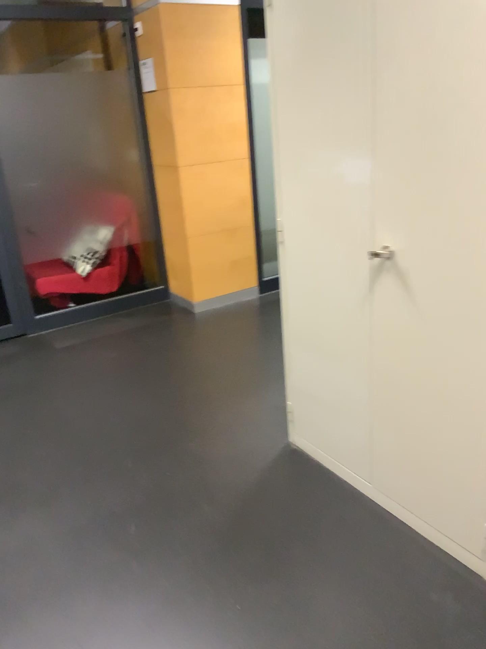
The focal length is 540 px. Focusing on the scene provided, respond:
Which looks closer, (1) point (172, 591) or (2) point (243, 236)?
(1) point (172, 591)

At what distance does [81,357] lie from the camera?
11.4 ft

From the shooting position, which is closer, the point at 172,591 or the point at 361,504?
the point at 172,591

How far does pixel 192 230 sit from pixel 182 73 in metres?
1.05

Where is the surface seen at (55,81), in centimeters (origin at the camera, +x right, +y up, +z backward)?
(-126, 160, -366)

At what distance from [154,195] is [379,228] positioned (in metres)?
2.87

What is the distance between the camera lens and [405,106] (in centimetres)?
145

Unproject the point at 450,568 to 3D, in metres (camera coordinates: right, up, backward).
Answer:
(0.65, -0.78, -1.68)

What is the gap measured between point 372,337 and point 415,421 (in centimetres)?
30

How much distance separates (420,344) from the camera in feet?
5.34

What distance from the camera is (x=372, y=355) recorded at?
1.82 metres

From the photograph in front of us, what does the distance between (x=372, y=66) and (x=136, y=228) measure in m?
3.04

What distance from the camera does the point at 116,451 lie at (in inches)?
96.2

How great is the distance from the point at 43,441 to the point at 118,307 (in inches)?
70.8

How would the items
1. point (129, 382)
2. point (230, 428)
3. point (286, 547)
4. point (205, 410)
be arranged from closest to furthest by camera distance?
point (286, 547)
point (230, 428)
point (205, 410)
point (129, 382)

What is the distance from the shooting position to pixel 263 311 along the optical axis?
4059mm

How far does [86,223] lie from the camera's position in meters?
4.03

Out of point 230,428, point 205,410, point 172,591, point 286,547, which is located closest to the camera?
point 172,591

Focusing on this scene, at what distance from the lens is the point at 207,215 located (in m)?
4.00

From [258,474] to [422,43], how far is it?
1631 mm

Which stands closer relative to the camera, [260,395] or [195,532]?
[195,532]

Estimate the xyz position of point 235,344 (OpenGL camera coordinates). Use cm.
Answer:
(-4, -18, -349)

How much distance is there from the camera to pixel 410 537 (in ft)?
5.97
